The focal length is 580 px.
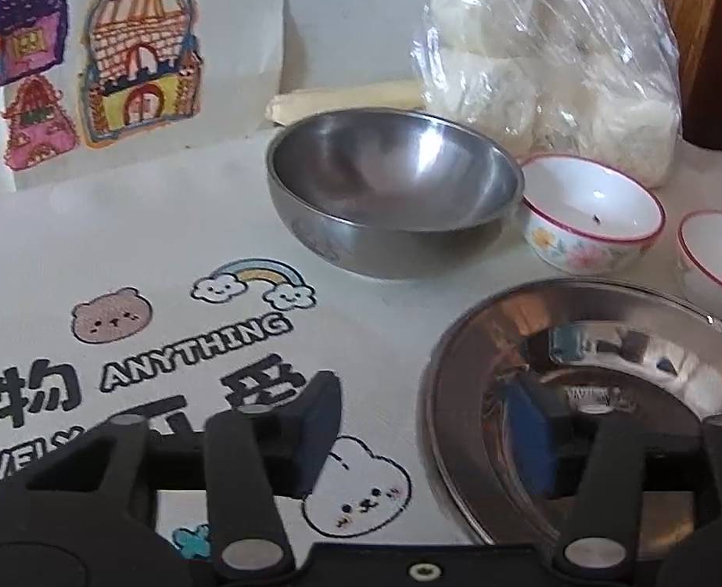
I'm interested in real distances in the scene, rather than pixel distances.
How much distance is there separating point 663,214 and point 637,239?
0.037 metres

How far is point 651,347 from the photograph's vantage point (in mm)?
231

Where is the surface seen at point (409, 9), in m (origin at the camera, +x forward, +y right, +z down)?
(0.414, 0.034, -0.219)

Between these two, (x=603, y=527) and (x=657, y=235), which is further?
(x=657, y=235)

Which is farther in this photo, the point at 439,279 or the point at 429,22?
the point at 429,22

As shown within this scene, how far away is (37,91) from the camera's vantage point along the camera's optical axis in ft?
0.968

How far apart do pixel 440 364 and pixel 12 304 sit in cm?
20.3

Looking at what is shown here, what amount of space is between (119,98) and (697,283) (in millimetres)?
348

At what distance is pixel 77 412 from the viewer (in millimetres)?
210

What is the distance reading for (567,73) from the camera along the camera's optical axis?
355 mm

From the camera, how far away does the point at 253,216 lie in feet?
1.051

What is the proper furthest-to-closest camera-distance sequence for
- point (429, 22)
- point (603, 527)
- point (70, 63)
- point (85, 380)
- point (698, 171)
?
point (698, 171), point (429, 22), point (70, 63), point (85, 380), point (603, 527)

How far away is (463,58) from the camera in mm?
357

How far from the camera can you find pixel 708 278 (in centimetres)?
24.8

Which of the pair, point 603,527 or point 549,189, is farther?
point 549,189

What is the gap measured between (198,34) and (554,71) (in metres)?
0.237

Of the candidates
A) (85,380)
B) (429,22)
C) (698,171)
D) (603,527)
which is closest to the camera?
(603,527)

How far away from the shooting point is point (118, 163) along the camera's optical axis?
345 millimetres

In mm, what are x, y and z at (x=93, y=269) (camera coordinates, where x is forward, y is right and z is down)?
(273, -135, -10)

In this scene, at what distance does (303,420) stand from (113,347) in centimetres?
16.9

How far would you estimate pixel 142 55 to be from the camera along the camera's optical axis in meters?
0.323

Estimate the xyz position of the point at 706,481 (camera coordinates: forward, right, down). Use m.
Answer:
(0.073, 0.050, 0.029)

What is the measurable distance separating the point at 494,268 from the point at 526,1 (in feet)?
0.585
